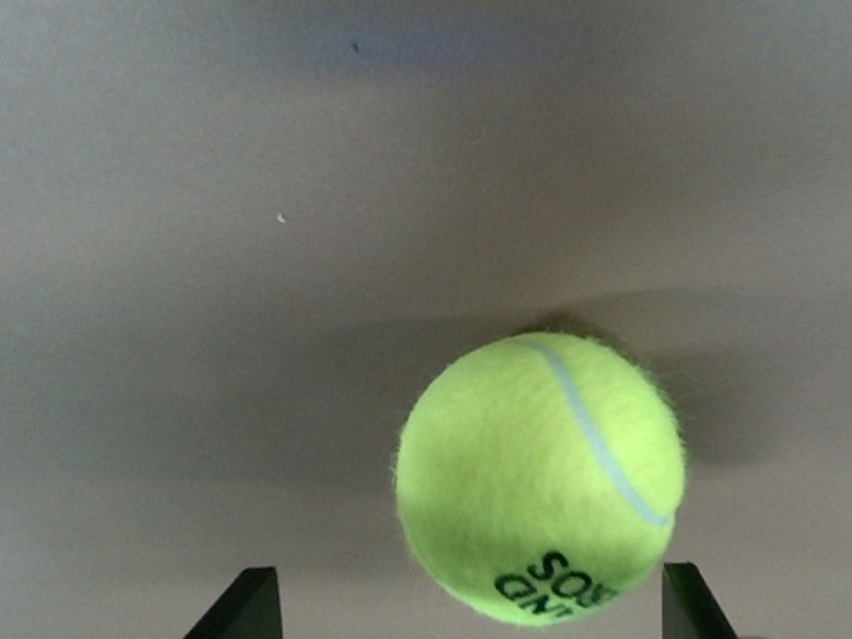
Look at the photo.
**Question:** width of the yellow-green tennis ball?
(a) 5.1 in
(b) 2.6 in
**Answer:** b

